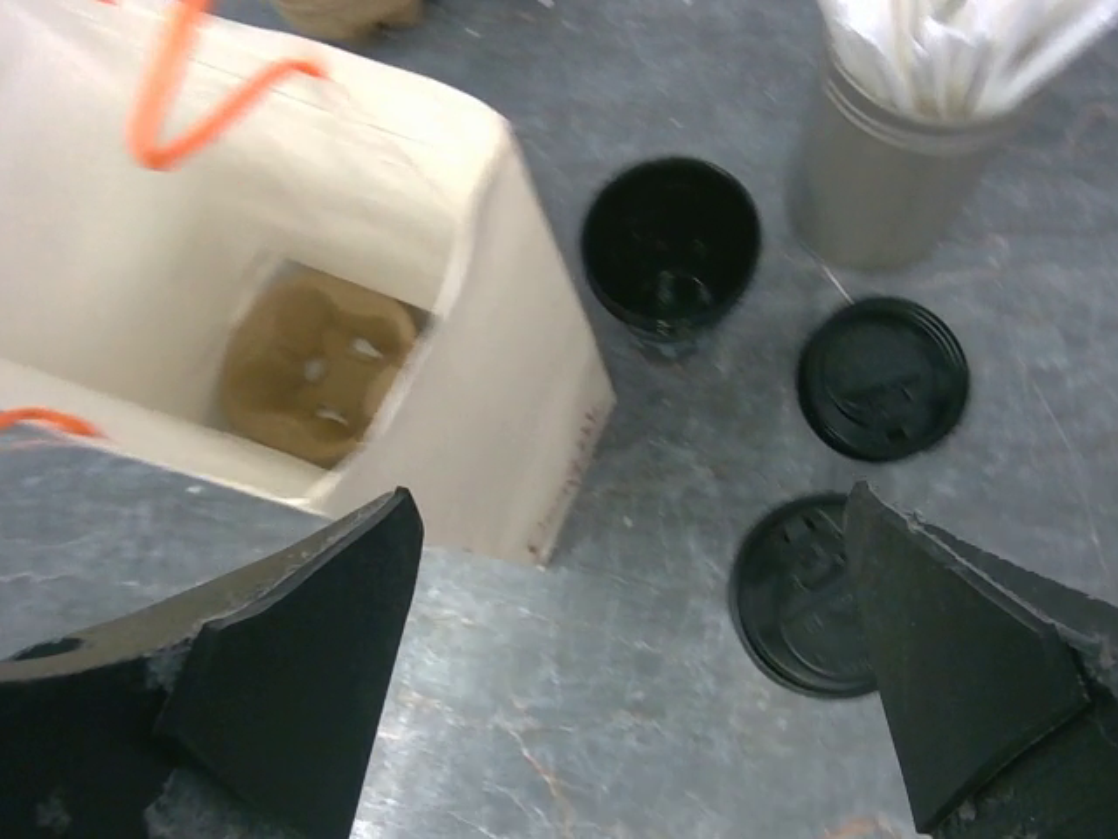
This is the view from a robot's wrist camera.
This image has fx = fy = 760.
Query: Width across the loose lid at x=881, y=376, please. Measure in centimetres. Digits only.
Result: 9.6
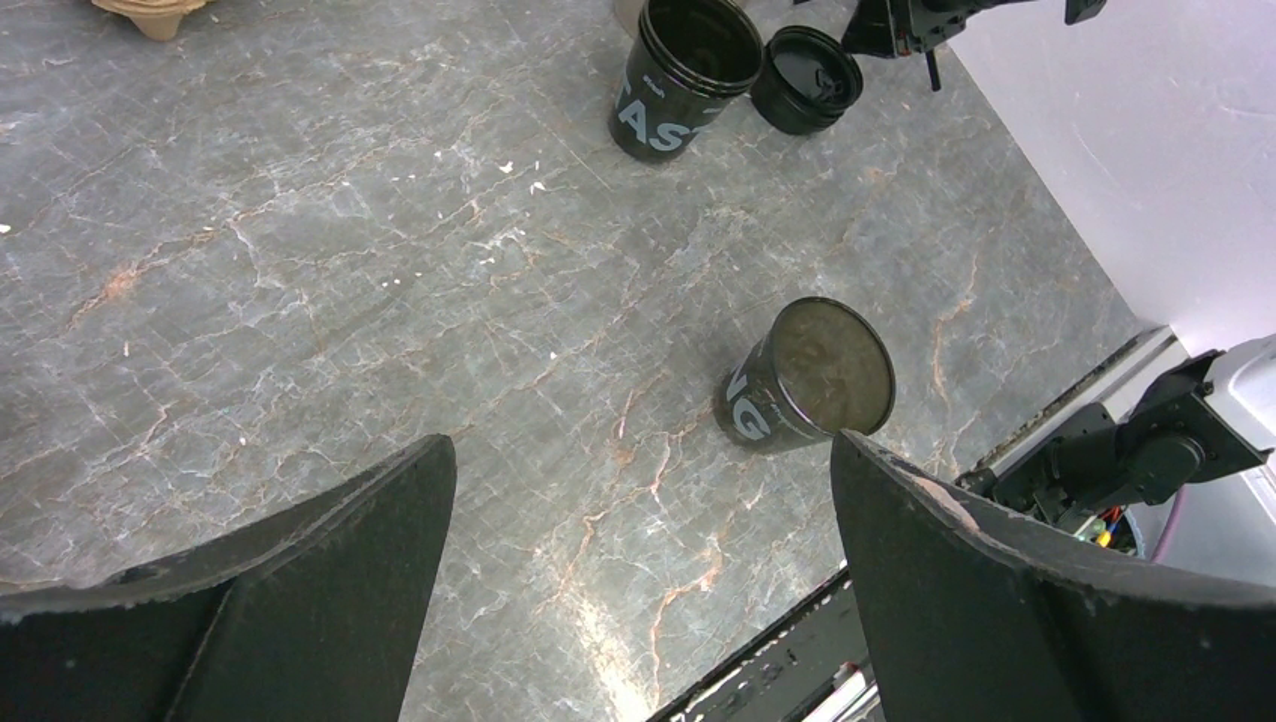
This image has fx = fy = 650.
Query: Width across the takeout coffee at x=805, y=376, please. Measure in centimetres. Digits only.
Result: 10.3
